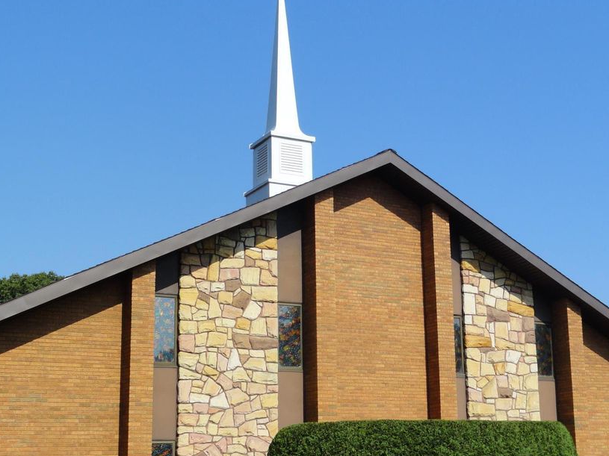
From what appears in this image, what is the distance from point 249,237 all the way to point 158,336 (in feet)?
9.11

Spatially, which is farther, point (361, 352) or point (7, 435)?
point (361, 352)

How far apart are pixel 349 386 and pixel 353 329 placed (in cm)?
121

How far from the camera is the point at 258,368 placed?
1797 cm

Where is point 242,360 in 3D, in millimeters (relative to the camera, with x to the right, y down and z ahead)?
(-1199, 2576, 17837)

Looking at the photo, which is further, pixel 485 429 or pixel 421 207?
pixel 421 207

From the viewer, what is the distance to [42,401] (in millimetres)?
16130

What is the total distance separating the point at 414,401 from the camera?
19210 millimetres

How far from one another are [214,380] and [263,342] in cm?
128

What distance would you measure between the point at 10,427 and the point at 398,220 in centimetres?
904

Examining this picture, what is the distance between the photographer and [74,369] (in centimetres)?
1652

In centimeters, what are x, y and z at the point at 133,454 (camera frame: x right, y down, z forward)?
(-300, 398, 1625)

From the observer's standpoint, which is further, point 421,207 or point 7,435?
point 421,207

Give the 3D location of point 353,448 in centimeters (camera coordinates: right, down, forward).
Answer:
(86, 387, 1597)

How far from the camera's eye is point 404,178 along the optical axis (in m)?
20.0

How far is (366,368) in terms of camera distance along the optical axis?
18872 mm

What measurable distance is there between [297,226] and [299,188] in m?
1.01

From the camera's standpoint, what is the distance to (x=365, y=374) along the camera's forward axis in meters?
18.8

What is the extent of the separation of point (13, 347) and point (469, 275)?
9.76 m

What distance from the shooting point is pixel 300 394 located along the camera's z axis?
59.9 ft

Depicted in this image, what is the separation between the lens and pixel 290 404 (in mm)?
18114
